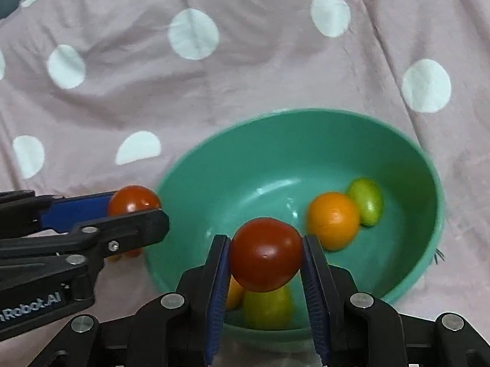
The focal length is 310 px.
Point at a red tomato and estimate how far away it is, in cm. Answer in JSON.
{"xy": [266, 253], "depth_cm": 10.6}
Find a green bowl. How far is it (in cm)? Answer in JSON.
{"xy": [266, 165], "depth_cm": 29.3}
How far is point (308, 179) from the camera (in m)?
0.294
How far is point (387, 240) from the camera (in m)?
0.230
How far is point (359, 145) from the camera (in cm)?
26.0
